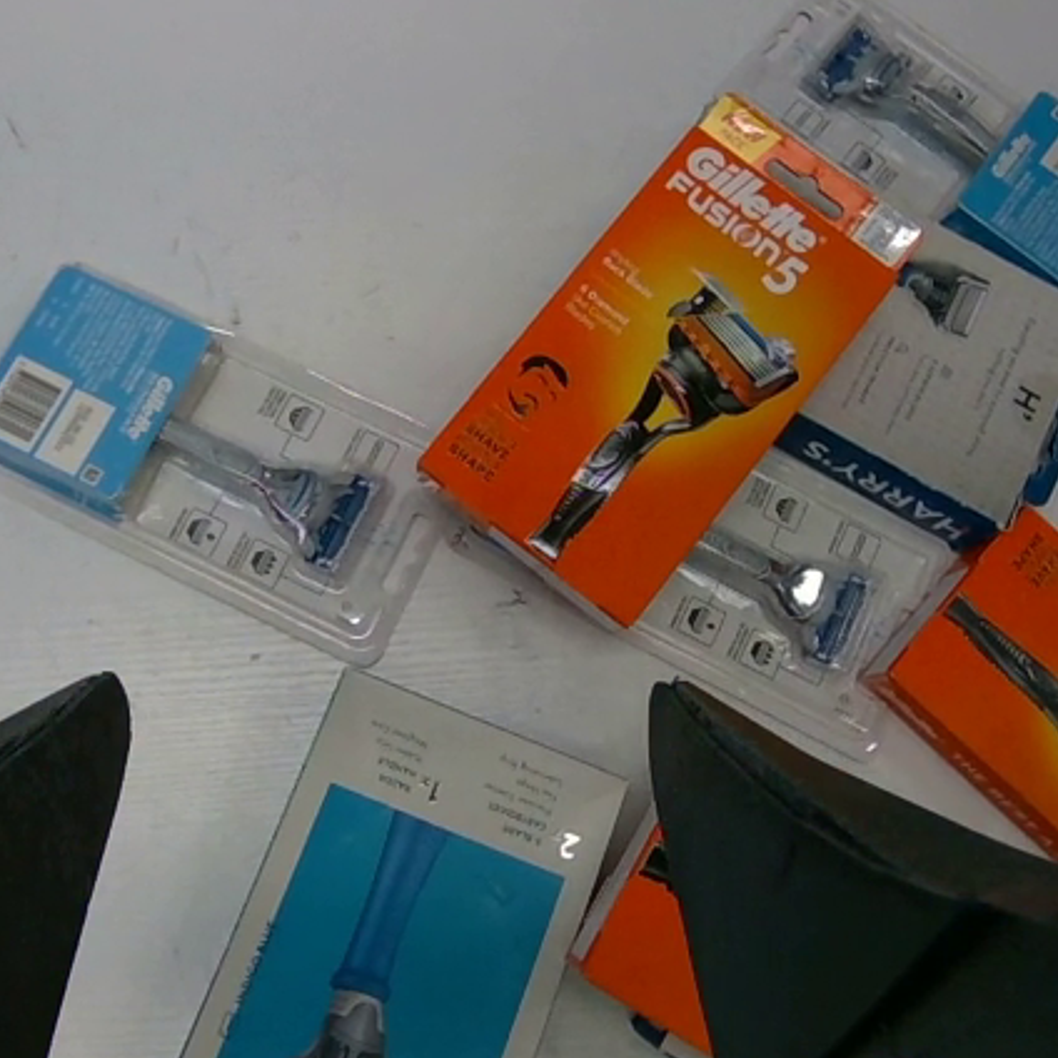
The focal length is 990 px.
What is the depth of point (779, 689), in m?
0.40
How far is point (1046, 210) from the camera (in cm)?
43.4
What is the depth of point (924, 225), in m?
0.41
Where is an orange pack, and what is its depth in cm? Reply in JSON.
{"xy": [620, 422], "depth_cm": 36.5}
